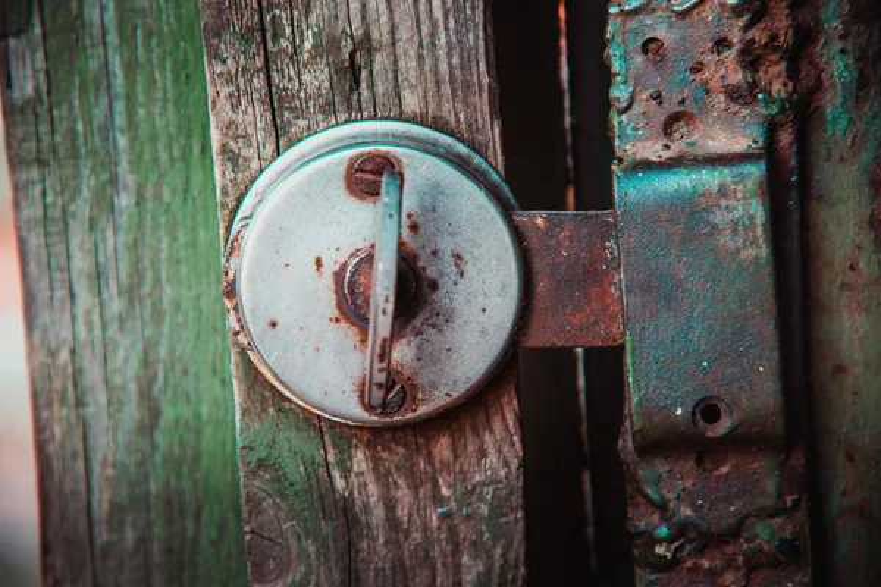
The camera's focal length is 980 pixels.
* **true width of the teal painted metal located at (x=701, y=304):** 3.2 cm
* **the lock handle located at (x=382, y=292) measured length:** 4.7 cm
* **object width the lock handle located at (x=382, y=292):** 0.5 cm
